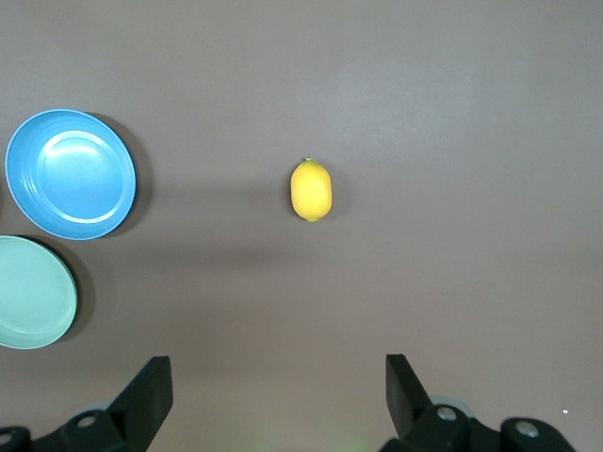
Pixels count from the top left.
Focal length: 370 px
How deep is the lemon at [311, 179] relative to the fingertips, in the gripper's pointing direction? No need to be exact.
~35 cm
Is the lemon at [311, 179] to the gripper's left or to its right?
right
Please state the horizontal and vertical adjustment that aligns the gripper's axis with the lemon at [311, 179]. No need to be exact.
right: 2 cm, then up: 9 cm
